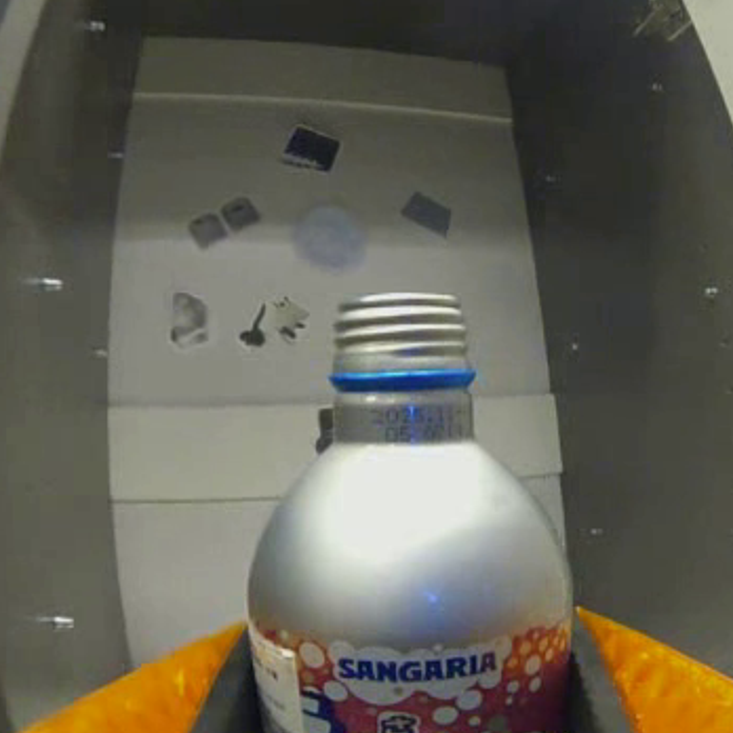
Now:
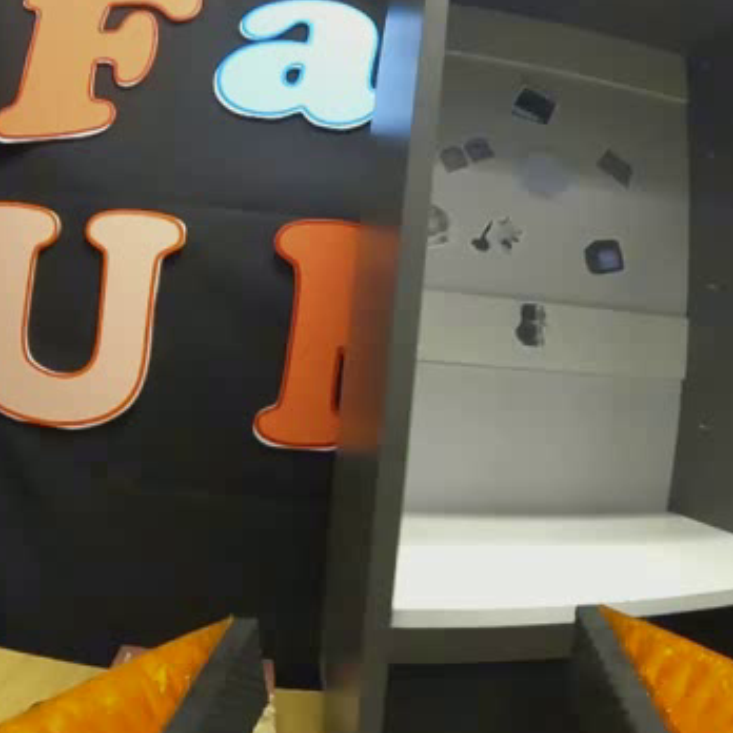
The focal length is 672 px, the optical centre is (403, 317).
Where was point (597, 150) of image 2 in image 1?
[400, 195]
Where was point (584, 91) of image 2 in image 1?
[373, 123]
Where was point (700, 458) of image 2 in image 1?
[599, 574]
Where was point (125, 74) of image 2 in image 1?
out of view
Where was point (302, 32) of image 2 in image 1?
hidden
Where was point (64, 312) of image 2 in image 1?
out of view
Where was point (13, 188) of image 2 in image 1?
out of view
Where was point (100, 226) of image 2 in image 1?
out of view
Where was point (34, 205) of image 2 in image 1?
out of view
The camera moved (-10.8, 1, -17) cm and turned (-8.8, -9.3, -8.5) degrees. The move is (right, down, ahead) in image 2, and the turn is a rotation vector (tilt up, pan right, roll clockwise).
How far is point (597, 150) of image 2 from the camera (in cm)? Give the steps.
Same point in image 1: (400, 195)
Lens distortion: too large to triangulate
Depth ≈ 69.4 cm
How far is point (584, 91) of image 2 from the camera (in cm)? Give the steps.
Same point in image 1: (373, 123)
Lens distortion: too large to triangulate
Depth ≈ 70.2 cm
